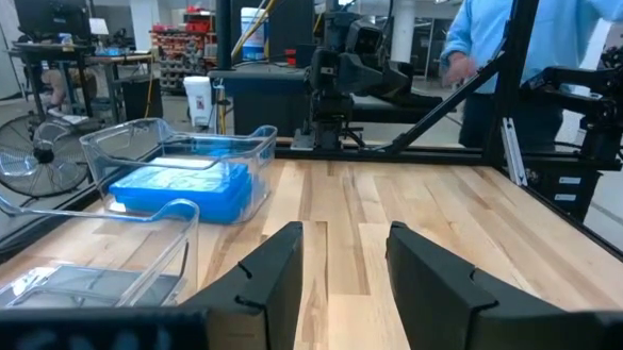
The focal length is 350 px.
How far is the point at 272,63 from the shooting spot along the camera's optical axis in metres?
1.287

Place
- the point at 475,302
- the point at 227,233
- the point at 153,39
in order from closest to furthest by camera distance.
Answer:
the point at 475,302
the point at 227,233
the point at 153,39

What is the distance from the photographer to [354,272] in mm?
358

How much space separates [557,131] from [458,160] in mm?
291

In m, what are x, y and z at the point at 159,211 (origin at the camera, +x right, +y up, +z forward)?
(-0.185, -0.044, 0.419)

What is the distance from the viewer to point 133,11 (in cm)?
467.9

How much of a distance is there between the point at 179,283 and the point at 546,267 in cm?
37.7

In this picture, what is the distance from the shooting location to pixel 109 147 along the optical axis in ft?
1.732

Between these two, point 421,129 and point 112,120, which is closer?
point 421,129

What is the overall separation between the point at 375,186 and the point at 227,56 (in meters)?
0.906

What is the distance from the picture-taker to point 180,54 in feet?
16.285

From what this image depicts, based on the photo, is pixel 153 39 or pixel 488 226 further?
pixel 153 39

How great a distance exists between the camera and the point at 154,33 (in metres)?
4.828

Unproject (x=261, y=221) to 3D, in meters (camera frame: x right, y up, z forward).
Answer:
(-0.066, -0.062, 0.456)

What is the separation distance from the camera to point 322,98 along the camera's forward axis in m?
0.694

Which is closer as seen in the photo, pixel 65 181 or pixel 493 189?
pixel 493 189

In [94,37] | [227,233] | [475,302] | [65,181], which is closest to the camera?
[475,302]

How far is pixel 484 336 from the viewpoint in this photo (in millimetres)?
56

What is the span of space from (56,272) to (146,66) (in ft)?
13.739

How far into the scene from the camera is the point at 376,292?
0.332 meters

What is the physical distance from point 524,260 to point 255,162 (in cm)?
36.6

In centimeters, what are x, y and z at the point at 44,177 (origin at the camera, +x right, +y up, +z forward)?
(-173.0, -1.4, 223.2)

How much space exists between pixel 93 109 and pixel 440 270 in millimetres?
4246
